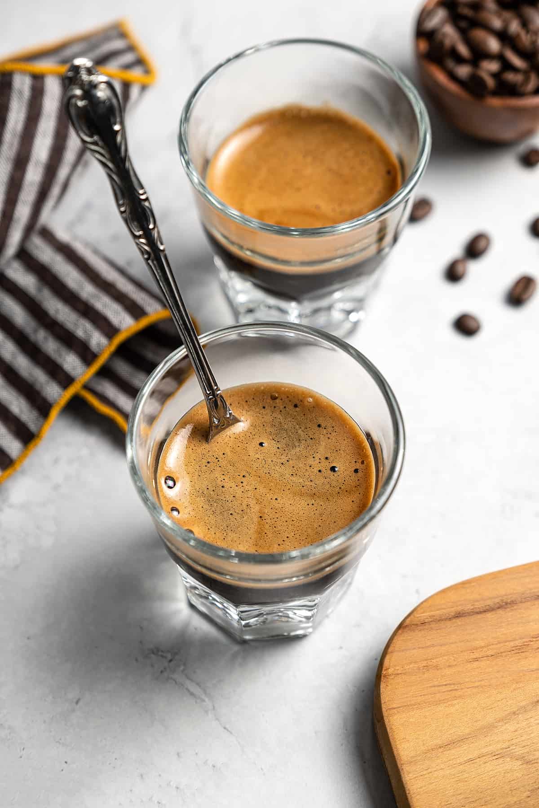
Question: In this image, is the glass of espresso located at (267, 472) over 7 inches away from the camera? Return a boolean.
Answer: True

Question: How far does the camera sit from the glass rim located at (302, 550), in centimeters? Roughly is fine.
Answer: 36 centimeters.

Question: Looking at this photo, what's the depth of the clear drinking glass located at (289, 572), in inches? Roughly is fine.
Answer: 14 inches.

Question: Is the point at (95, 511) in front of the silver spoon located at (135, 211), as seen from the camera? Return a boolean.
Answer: False

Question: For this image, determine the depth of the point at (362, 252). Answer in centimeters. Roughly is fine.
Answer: 43 centimeters.

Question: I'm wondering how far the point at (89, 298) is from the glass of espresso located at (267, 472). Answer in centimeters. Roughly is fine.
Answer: 10 centimeters.

